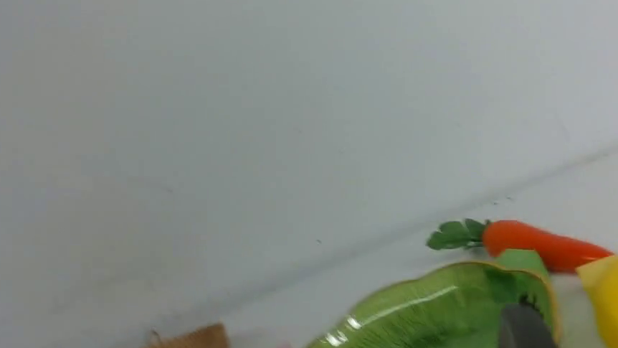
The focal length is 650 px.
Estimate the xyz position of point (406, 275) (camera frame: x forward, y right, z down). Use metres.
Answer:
(0.727, 0.110, 0.115)

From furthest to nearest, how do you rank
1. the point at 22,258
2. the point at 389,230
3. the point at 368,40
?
1. the point at 22,258
2. the point at 389,230
3. the point at 368,40

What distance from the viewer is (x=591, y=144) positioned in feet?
2.463

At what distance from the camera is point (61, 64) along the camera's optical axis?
0.837 metres

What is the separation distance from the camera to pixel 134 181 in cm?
89.3

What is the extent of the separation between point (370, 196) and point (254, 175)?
0.508 ft

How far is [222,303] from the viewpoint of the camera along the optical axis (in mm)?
939

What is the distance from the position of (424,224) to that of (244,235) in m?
0.247

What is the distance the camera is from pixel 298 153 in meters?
0.837

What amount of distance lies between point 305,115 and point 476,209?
0.241 meters

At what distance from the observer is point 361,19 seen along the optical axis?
755 mm

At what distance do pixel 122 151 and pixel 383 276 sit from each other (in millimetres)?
388

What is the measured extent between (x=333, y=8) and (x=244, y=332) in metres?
0.413

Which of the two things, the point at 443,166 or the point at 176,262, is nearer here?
the point at 443,166

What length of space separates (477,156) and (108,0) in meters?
0.480

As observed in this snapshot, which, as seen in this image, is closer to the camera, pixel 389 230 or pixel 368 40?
pixel 368 40

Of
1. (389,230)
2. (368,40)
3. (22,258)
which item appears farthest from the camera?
(22,258)

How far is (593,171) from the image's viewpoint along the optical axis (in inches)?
28.13

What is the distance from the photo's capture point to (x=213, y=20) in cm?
78.8

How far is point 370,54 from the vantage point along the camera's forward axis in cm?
76.9

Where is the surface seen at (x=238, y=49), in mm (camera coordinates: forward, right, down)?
(798, -85, -151)

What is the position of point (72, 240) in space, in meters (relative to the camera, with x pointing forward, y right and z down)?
(0.945, -0.337, 0.095)

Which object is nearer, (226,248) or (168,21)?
(168,21)
